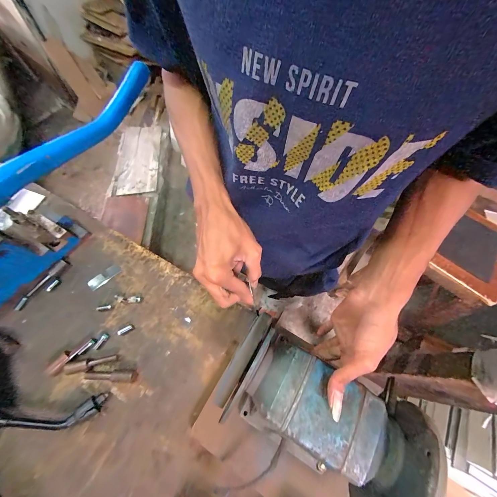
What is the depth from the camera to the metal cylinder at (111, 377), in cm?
39.0
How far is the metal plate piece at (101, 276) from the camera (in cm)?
47.6
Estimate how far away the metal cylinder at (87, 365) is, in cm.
40.0
